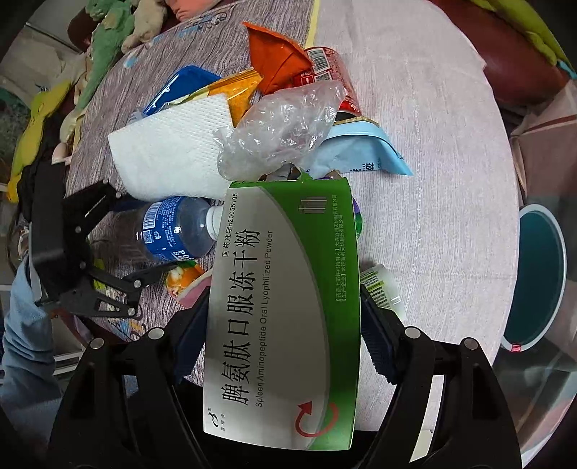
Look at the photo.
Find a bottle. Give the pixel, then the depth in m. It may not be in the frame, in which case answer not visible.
177,227, 0.16m
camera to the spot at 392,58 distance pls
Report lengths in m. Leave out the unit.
0.19
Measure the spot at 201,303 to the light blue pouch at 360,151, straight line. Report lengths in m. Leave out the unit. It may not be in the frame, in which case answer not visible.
0.16
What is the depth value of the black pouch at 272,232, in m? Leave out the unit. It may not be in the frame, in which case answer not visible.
not visible
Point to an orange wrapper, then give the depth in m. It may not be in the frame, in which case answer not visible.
278,58, 0.16m
